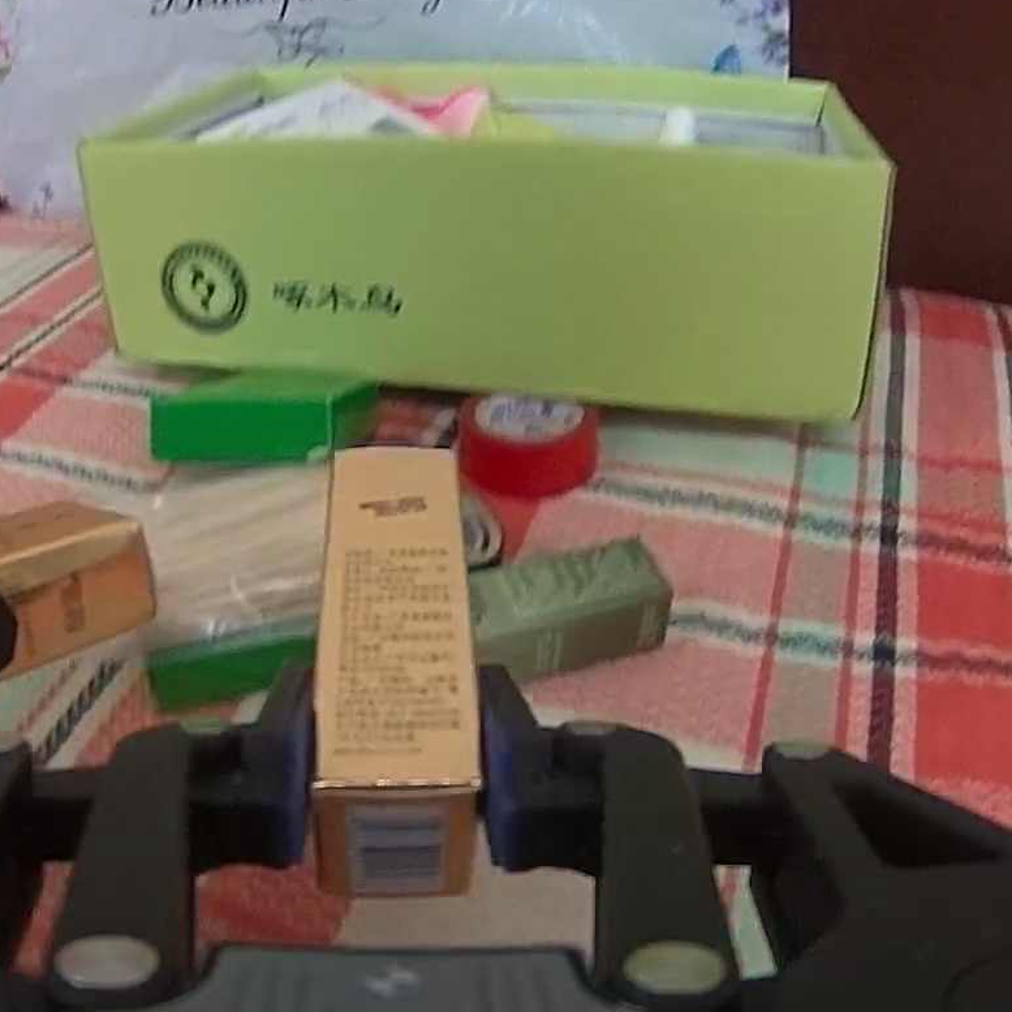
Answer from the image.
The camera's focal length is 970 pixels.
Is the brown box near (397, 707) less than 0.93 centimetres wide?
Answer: no
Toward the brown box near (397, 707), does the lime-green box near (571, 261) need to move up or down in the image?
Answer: down
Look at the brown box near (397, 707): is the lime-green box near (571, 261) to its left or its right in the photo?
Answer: right
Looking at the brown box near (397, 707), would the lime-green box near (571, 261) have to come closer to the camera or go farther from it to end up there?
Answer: closer
